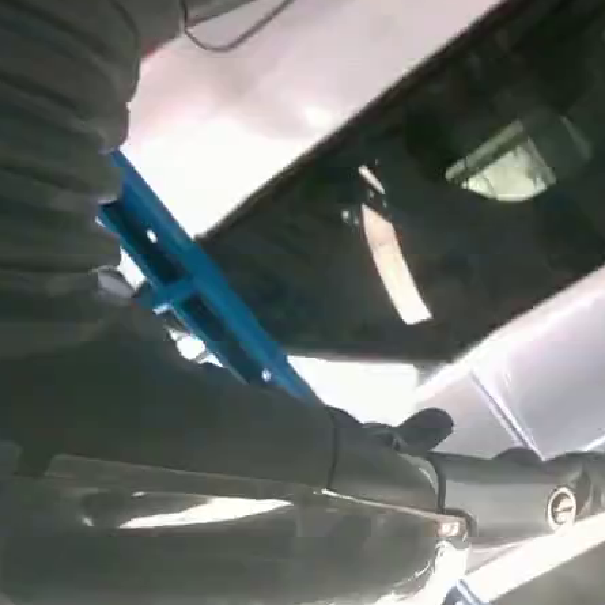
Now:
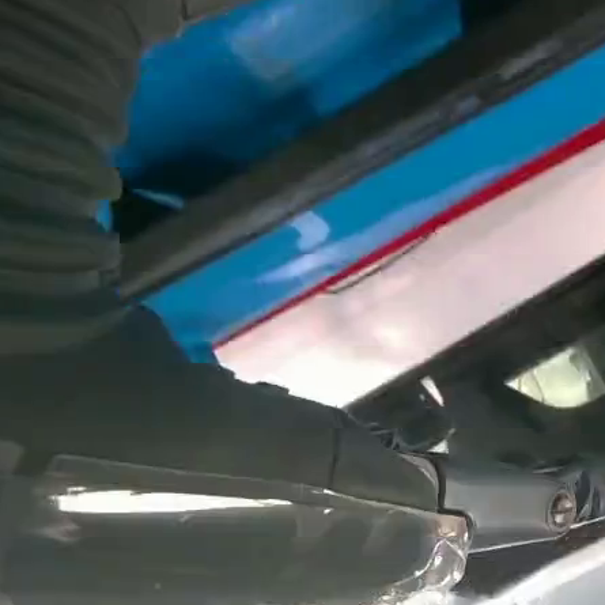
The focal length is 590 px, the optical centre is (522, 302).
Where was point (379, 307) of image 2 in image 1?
[281, 65]
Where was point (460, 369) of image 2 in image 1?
[383, 132]
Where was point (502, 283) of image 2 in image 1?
[416, 26]
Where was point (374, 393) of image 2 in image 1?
[295, 167]
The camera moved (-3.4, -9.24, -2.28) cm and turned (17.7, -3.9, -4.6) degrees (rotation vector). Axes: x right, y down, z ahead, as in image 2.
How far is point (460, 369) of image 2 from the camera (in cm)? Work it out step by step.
In image 1: (383, 132)
Lens distortion: small
With the camera's turn undone = (383, 132) rotated by (-17.7, 3.9, 4.6) degrees = (436, 311)
Shift in y = 311 - 369 = -58 px
Pixels from centre = 311 - 302 = 9 px
Depth = (focal length × move down - pixels from centre × move ahead) / shift = (590 × (-9.24) - 9 × (-2.28)) / (-58) = (-5451.6 - (-20.52)) / (-58) = -5431.08 / (-58) = 93.6 cm
